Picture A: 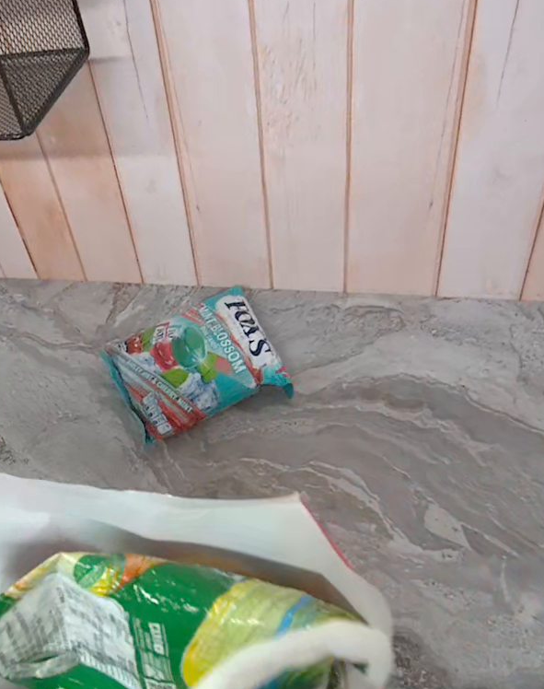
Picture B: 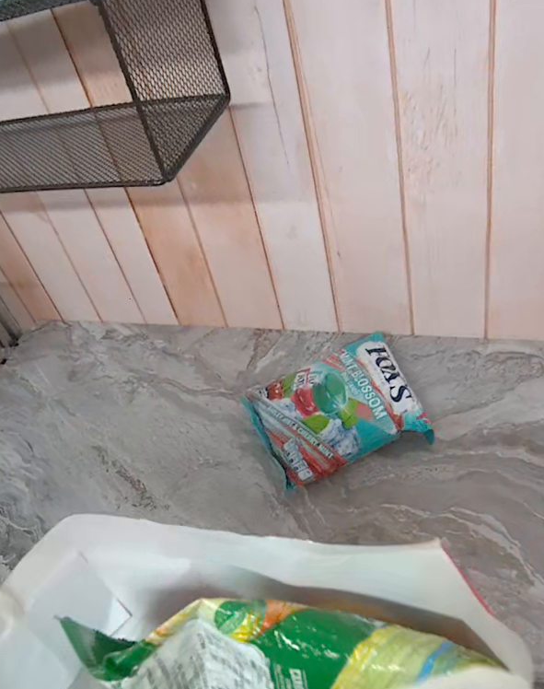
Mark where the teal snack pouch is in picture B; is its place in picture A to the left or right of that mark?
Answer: left
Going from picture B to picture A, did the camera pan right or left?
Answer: right
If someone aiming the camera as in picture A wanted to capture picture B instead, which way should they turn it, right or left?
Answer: left
